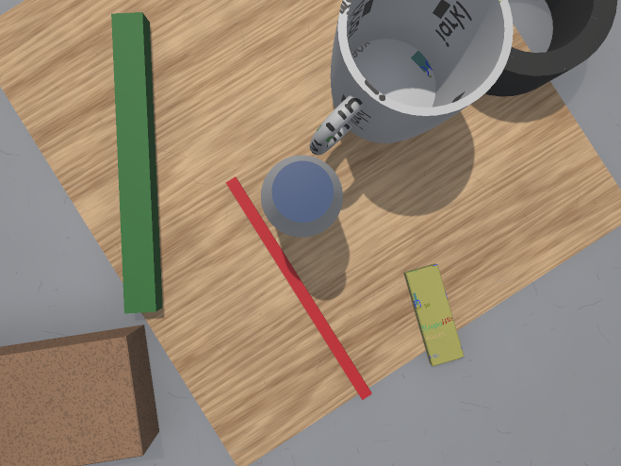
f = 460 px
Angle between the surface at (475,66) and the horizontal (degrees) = 89
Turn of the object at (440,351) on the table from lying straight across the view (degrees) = 74
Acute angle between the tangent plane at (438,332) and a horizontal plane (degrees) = 0
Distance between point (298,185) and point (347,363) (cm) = 17.1
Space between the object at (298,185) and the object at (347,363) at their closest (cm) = 0.7
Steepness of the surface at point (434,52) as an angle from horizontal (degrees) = 85
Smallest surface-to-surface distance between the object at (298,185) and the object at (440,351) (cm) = 6.9
